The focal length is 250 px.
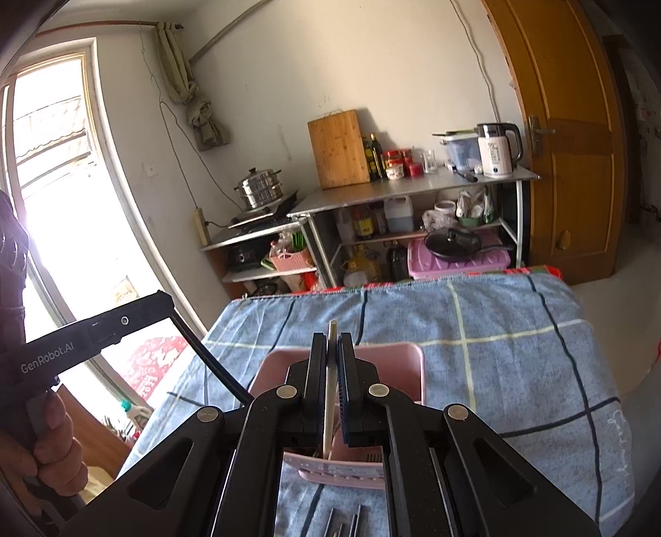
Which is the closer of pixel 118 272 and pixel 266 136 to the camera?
pixel 266 136

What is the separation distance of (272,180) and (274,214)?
255mm

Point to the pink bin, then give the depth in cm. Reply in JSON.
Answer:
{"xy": [407, 359], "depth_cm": 20.1}

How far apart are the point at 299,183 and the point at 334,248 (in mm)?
511

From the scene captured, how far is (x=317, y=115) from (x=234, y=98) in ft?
2.02

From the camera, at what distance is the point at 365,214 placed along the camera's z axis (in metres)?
1.45

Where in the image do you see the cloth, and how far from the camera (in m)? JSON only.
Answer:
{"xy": [495, 313], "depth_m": 0.345}

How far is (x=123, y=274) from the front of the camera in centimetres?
301.5

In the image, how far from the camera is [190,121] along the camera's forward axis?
1.27m

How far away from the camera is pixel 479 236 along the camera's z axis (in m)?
1.10

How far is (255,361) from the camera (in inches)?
17.25

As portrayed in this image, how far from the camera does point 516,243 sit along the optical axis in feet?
3.23

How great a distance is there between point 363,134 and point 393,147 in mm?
191

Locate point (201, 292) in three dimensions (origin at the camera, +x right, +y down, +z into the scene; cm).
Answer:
(-78.6, 9.2, 143.4)

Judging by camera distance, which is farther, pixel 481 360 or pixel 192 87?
pixel 192 87

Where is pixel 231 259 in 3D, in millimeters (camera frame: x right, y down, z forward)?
(-641, -120, 1589)

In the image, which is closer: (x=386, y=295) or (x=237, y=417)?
(x=237, y=417)

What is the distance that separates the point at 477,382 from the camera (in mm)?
266

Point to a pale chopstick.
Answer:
(329,396)

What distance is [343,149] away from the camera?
1.33 m
